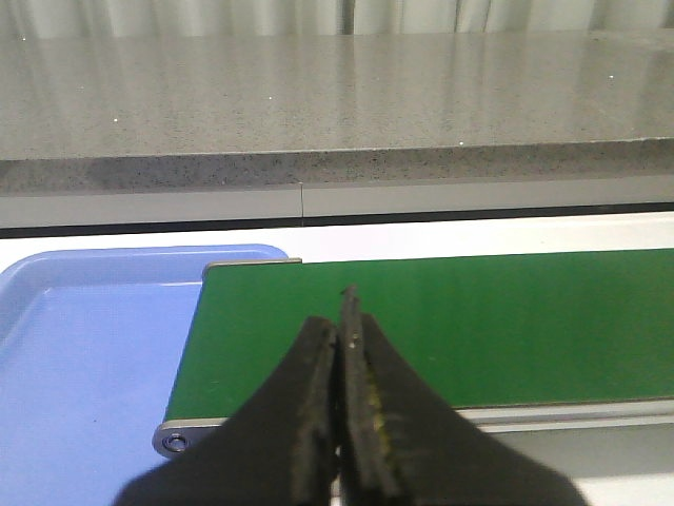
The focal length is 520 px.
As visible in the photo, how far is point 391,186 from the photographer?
565 mm

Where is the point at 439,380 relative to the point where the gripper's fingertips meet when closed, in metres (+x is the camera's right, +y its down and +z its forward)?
(0.061, 0.055, 0.192)

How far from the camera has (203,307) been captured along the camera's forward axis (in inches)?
14.36

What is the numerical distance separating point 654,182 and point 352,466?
0.622 metres

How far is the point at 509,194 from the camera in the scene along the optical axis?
58.2 cm

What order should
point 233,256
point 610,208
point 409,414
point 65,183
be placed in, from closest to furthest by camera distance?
point 409,414, point 233,256, point 65,183, point 610,208

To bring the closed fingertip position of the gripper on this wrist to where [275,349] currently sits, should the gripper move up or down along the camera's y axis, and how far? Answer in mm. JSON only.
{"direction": "down", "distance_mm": 42}

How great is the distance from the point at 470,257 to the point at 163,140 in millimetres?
345

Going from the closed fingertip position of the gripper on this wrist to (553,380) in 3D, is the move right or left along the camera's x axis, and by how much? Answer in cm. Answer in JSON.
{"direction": "right", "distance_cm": 12.7}

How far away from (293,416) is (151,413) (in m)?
0.333

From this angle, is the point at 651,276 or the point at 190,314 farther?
the point at 190,314

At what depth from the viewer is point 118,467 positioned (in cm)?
32.9

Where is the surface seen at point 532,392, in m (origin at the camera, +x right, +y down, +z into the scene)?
(0.112, 0.092, 0.301)

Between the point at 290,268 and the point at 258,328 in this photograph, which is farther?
the point at 290,268

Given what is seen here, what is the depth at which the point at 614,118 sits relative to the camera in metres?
0.634

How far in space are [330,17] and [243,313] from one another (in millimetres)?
855

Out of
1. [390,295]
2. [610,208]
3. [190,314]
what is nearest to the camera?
[390,295]

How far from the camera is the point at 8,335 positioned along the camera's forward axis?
42.5cm

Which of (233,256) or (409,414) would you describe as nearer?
(409,414)

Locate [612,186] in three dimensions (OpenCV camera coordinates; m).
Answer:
(0.305, -0.051, 0.581)

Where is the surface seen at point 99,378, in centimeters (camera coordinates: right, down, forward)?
(-17.7, 10.9, 39.0)

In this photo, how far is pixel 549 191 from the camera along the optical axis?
58.3cm

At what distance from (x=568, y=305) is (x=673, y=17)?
1.078 meters

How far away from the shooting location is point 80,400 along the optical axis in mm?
374

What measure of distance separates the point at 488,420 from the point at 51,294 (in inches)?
15.38

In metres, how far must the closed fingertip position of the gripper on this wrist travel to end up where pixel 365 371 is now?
0.032

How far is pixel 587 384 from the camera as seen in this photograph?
306 millimetres
